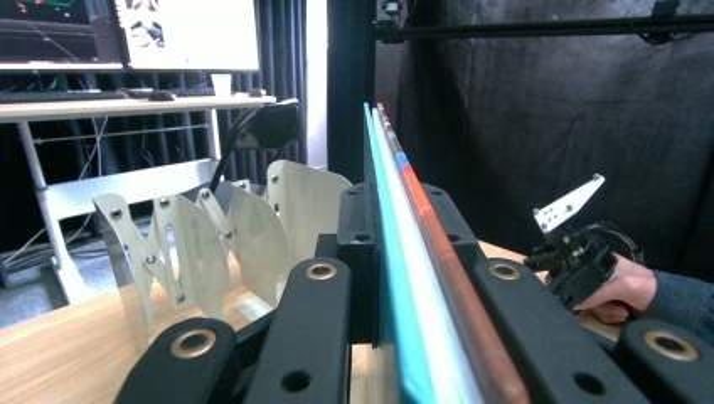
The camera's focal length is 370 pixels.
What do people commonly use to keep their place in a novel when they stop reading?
A bookmark
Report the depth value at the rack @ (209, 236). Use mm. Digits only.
337
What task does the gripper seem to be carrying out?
Holding a thin, book-like item upright
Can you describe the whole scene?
A black gripper holds a thin, flat item with turquoise, white and reddish-brown edges above a wooden table. To the left stands an off-white folding rack, with a desk and monitors behind it, and to the right a person's hand is beside a black mechanical device with a white bracket. Dark curtains hang in the background.
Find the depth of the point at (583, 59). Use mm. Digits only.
1124
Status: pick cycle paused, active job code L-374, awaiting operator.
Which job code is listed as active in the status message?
L-374
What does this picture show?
It shows a close view along a black gripper clasping a thin, colourful flat item over a wooden table, with an off-white rack on the left and a person's hand on the right.
